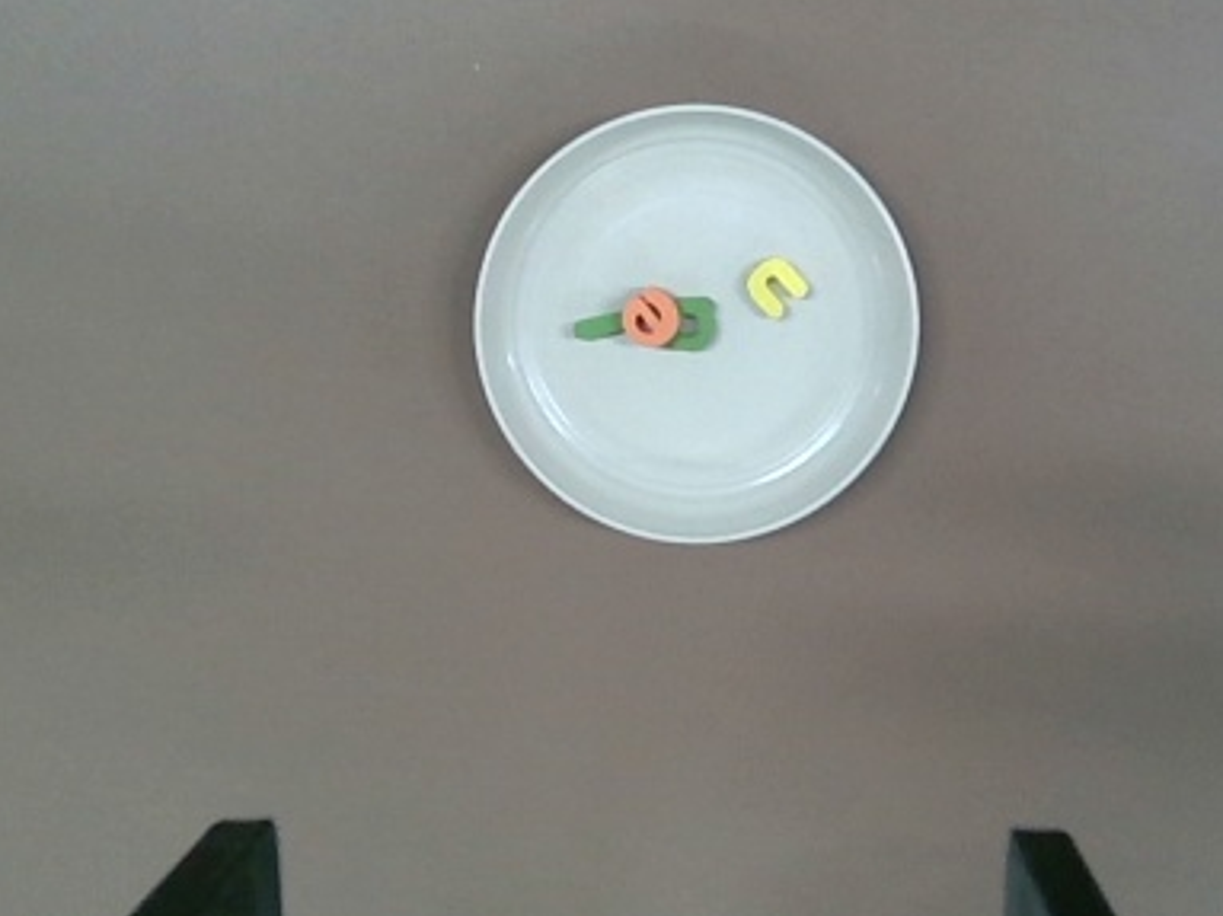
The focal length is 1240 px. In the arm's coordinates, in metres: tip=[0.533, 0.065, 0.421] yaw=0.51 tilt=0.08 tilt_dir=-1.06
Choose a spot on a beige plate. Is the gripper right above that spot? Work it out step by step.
Beige plate: at (665, 451)
Spot straight below the gripper: (703, 363)
Gap right in the picture: about -0.018 m
Gap up in the picture: about -0.041 m
Picture right, in the arm's axes = (cos(yaw), sin(yaw)) = (cos(0.51), sin(0.51)) = (0.873, 0.488)
Picture up, in the arm's axes = (-sin(yaw), cos(yaw)) = (-0.488, 0.873)
Move = gap right * picture right + gap up * picture up = -0.018 * (0.873, 0.488) + (-0.041) * (-0.488, 0.873) = (0.004, -0.045) m
Goal = tip + move = (0.533, 0.065) + (0.004, -0.045) = (0.537, 0.020) m
Length of the move = sqrt(0.004^2 + (-0.045)^2) = 0.045 m
Lined up (within 0.02 m)? 0.045 >= 0.02, so no
